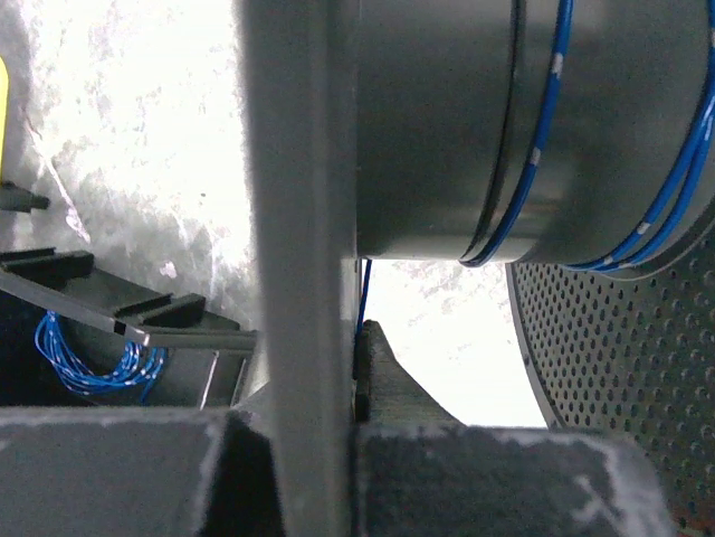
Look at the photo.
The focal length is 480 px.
Q: does point (530, 36) sit further than 0.06 m away from the lens
Answer yes or no.
A: yes
Q: Checking: how far is point (384, 301) from my camera right now?
A: about 0.299 m
Q: distance camera point (449, 397)
A: about 0.297 m
Q: 0.7 m — is point (143, 177) closer than that to the camera? Answer yes or no.
A: yes
Q: Not the pixel distance, the real one: how far is point (384, 301) from point (102, 361)?
A: about 0.215 m
